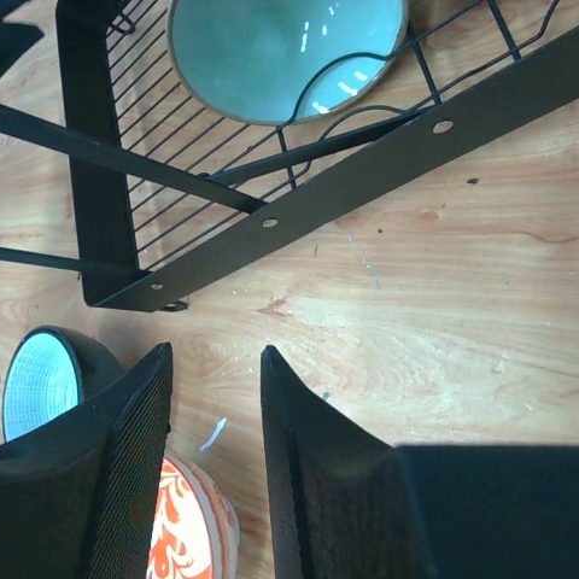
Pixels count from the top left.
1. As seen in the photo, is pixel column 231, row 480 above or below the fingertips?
below
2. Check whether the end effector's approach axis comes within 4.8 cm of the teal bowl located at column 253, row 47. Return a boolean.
true
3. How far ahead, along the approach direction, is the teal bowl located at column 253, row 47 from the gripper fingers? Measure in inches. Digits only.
8.6
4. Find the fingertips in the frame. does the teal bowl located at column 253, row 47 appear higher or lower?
higher
